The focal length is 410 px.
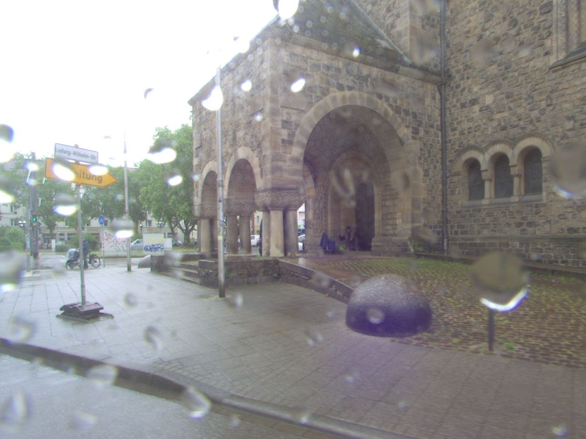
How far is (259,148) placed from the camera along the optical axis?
39.8 ft

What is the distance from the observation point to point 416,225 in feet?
46.5

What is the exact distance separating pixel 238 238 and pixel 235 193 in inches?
59.7

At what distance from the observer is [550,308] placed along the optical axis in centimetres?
645

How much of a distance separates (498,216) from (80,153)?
11827 mm

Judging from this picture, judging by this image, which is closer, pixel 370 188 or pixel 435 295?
pixel 435 295

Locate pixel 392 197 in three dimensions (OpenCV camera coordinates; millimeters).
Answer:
(3644, -772, 14902)

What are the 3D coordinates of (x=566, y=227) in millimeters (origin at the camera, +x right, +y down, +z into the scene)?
(7753, 207, 11262)

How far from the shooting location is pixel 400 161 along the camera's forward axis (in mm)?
14451

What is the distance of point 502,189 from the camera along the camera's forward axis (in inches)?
528

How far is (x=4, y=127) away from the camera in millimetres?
7005

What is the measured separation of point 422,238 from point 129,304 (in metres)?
9.70

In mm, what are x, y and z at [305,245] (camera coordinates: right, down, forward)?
(621, 1220, 19895)

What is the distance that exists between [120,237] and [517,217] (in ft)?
95.0

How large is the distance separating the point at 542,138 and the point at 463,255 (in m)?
4.29

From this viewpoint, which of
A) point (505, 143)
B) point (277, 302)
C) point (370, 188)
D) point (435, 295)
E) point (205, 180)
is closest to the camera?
point (435, 295)

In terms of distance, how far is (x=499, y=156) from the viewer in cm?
1343

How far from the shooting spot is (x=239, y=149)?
13.4 meters

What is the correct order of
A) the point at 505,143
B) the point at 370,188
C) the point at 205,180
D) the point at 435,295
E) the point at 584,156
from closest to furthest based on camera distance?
the point at 435,295 → the point at 584,156 → the point at 505,143 → the point at 205,180 → the point at 370,188

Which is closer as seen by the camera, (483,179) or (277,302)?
(277,302)

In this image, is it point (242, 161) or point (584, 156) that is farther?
point (242, 161)

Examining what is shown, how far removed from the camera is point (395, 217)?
48.4 ft

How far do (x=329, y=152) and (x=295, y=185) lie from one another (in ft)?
20.7
